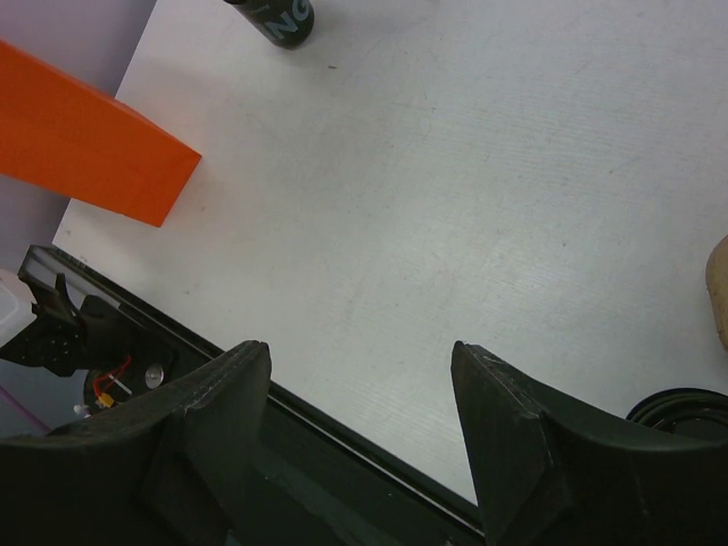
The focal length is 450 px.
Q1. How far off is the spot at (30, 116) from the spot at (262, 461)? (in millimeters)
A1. The spot at (262, 461) and the spot at (30, 116) sit about 395 mm from each other.

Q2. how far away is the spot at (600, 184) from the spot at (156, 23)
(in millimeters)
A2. Between the spot at (156, 23) and the spot at (600, 184), the distance is 687 mm.

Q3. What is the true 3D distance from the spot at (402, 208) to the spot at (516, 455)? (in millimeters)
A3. Measured point to point, the spot at (402, 208) and the spot at (516, 455) are 363 mm apart.

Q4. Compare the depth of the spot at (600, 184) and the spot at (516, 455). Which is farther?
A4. Between the spot at (600, 184) and the spot at (516, 455), the more distant from the lens is the spot at (600, 184).

